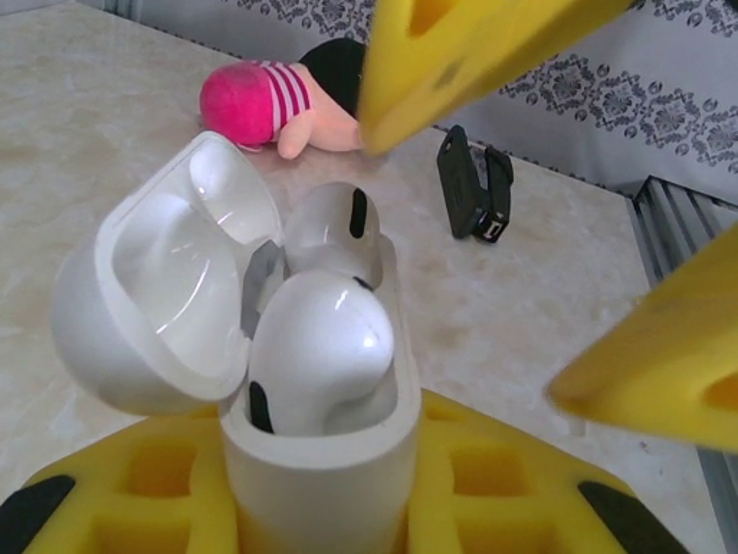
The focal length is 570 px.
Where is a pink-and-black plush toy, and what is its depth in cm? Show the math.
Position in the image: (298, 104)
Edges: (280, 62), (293, 157)
Apparent size = √((293 - 280)² + (157 - 62)²) = 96 px
Physical size ≈ 8.5 cm
Depth = focal length · physical size / apparent size = 570 · 8.5 / 96 = 50.5 cm
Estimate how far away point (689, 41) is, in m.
0.596
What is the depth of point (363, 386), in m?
0.061
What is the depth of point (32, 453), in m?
0.231
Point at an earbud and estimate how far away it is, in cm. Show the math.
Position in the image: (321, 351)
Edges: (251, 351), (392, 356)
Apparent size = √((392 - 251)² + (356 - 351)²) = 141 px
Physical size ≈ 1.6 cm
Depth = focal length · physical size / apparent size = 570 · 1.6 / 141 = 6.5 cm
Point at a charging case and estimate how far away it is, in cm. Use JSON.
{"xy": [148, 334], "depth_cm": 5.2}
